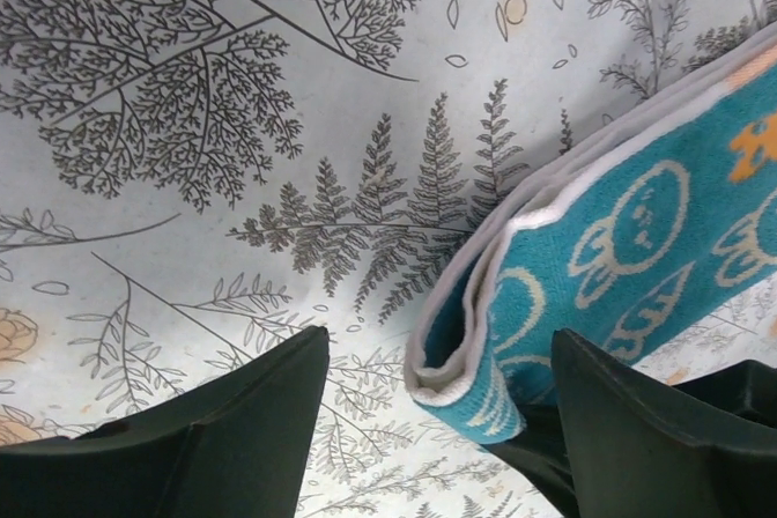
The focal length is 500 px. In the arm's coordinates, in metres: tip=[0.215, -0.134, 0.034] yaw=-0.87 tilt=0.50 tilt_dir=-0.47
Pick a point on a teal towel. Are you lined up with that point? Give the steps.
Teal towel: at (672, 234)
Spot straight below the gripper: (396, 274)
Offset right in the picture ≈ 0.116 m
Offset up in the picture ≈ -0.007 m (measured parallel to the ground, though from here the point appears above the landing spot)
Picture right, in the arm's axes = (cos(yaw), sin(yaw)) = (cos(-0.87), sin(-0.87)) = (0.645, -0.764)
Picture up, in the arm's axes = (-sin(yaw), cos(yaw)) = (0.764, 0.645)
Move = offset right × picture right + offset up × picture up = 0.116 × (0.645, -0.764) + (-0.007) × (0.764, 0.645) = (0.069, -0.093) m
Goal = tip + move = (0.215, -0.134) + (0.069, -0.093) = (0.284, -0.227) m
Distance to move = √(0.069² + (-0.093)²) = 0.116 m
Lined up (within 0.02 m)? 0.116 ≥ 0.02, so no
